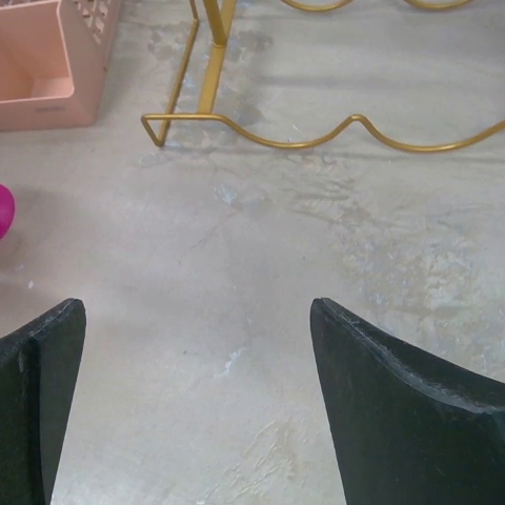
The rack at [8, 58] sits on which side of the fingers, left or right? left
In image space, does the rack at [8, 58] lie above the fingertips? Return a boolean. true
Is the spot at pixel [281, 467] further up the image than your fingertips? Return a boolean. false
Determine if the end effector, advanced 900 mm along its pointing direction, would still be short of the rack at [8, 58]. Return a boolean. false
